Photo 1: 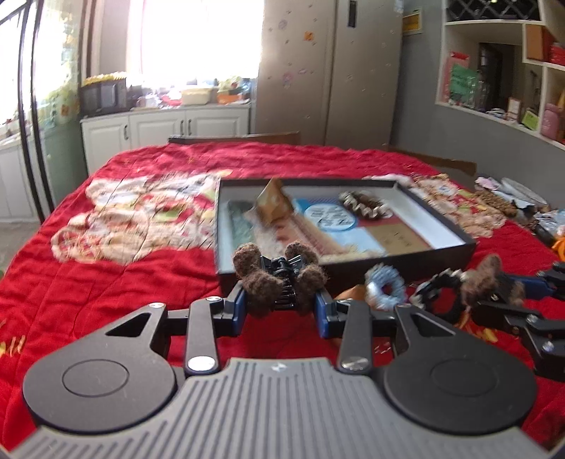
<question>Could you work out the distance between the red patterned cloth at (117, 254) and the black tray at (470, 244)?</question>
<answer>44 cm</answer>
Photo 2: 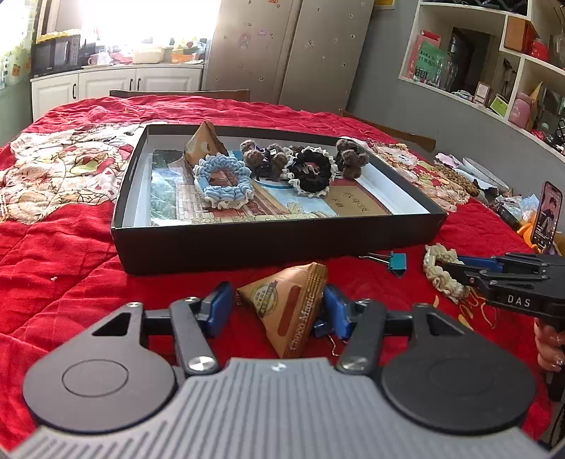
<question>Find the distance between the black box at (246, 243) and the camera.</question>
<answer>17 cm</answer>
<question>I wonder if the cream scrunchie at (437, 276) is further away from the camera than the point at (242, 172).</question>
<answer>No</answer>
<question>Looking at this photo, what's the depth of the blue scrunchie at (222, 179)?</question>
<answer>25 cm</answer>
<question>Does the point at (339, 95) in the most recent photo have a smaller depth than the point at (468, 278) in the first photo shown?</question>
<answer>No</answer>
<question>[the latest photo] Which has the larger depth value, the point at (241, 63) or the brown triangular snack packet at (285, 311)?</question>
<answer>The point at (241, 63)</answer>
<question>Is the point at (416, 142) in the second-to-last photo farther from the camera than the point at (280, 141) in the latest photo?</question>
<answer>Yes</answer>
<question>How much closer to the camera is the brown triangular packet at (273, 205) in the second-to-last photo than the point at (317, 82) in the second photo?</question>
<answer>109 cm</answer>
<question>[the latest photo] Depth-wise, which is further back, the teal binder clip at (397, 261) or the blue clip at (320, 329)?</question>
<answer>The teal binder clip</answer>
